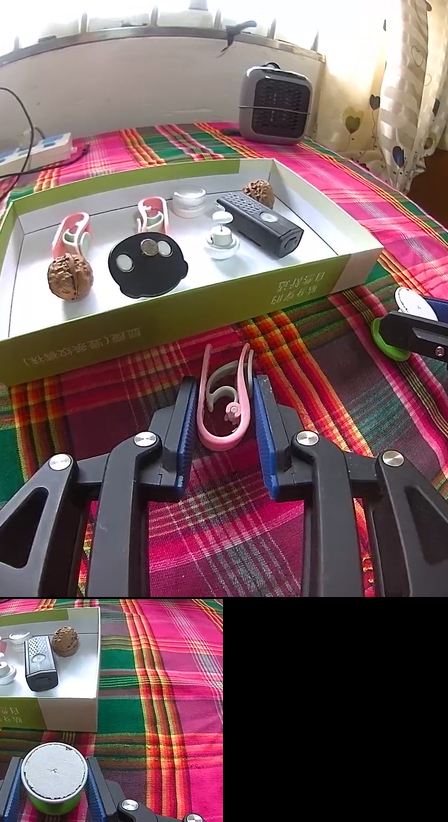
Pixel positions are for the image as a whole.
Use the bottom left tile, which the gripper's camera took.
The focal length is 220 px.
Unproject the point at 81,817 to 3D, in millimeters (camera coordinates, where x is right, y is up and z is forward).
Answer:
(-15, -64, 120)

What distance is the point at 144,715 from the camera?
173 millimetres

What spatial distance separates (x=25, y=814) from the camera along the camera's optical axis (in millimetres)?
118

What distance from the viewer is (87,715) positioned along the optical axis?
146mm

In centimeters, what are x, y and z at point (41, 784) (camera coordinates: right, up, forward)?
(-3.3, -3.6, 9.9)

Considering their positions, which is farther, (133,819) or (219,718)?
(219,718)

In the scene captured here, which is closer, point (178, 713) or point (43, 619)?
point (178, 713)

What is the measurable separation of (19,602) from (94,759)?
0.365 metres

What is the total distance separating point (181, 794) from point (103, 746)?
0.064 m

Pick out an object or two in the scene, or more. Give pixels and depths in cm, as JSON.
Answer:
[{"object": "green cap", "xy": [53, 780], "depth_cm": 10.1}]

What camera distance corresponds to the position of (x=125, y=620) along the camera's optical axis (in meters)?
0.283

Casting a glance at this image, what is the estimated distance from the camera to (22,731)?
6.22 inches

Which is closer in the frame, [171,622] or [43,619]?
[43,619]

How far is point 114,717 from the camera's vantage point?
0.171 metres

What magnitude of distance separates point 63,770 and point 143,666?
0.143m

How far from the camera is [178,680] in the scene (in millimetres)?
201

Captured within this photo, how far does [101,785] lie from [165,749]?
72 millimetres

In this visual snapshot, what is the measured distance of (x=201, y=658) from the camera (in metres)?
0.229
